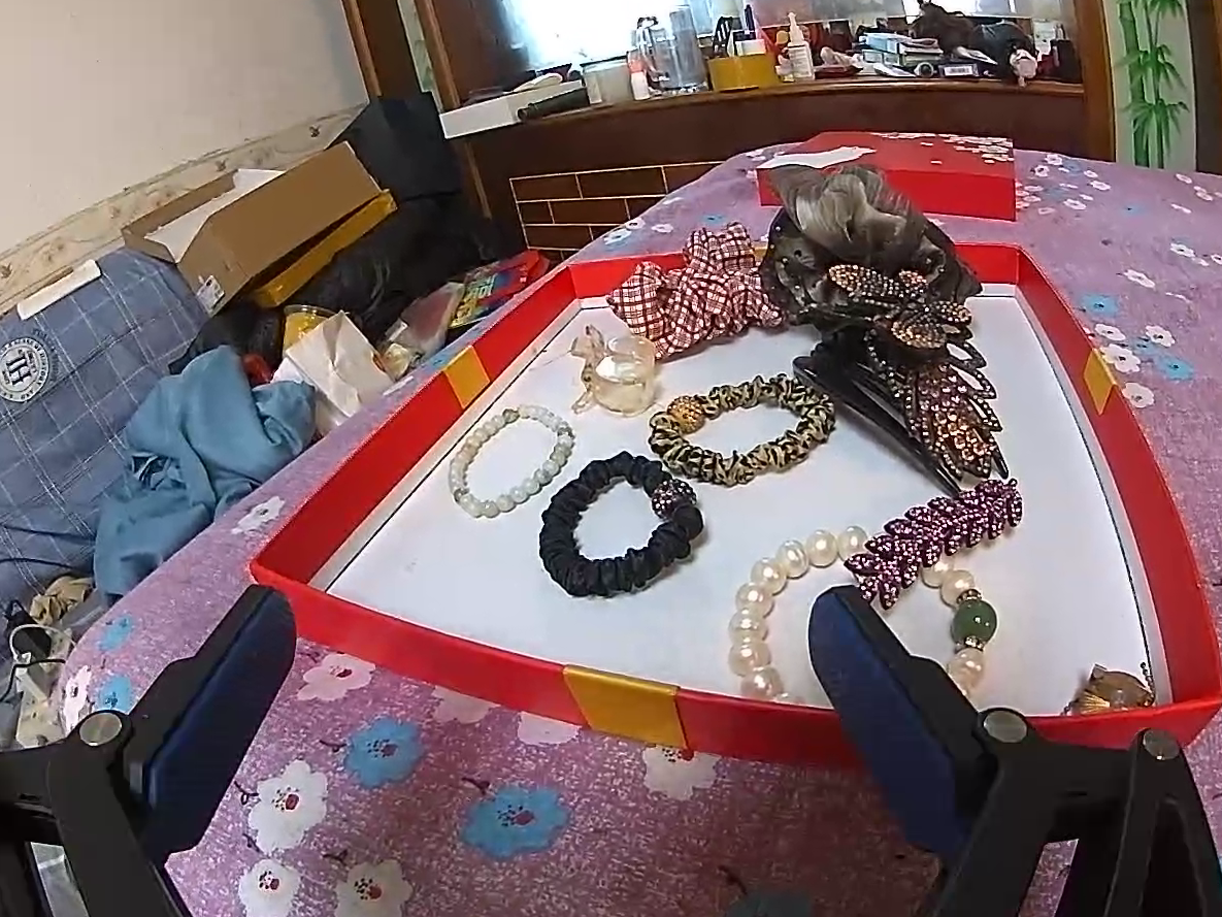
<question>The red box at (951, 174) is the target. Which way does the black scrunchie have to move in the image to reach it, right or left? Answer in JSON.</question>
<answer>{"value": "right"}</answer>
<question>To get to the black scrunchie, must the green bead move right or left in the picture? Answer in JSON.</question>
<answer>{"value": "left"}</answer>
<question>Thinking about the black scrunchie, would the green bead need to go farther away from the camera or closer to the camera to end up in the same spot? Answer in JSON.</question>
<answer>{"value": "farther"}</answer>
